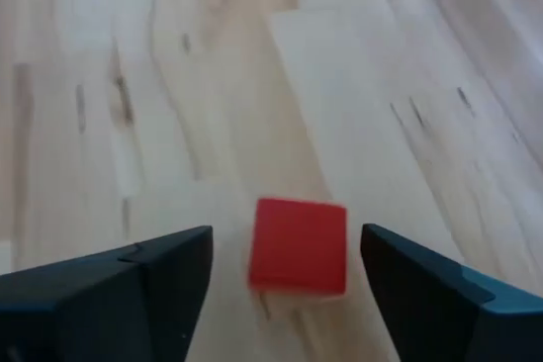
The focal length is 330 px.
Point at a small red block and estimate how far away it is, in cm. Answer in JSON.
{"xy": [297, 264], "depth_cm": 10.6}
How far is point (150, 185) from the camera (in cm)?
14.1
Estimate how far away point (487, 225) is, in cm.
13.7
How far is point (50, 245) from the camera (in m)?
0.13
